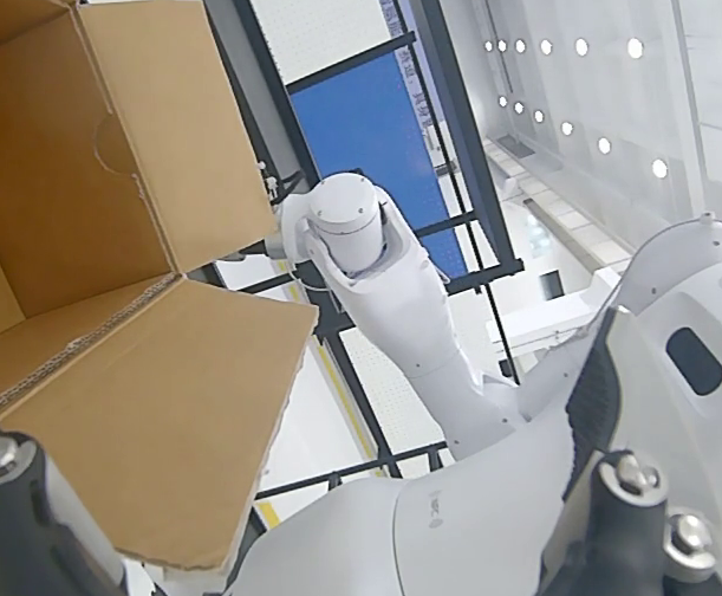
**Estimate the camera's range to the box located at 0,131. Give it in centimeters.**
44.9 cm

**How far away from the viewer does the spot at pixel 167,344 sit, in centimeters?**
34.9 cm

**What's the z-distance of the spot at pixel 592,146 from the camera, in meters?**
6.365 m

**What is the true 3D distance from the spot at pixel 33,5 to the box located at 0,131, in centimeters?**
11.4 cm

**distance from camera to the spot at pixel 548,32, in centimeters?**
633.8 cm

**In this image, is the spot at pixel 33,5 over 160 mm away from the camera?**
yes

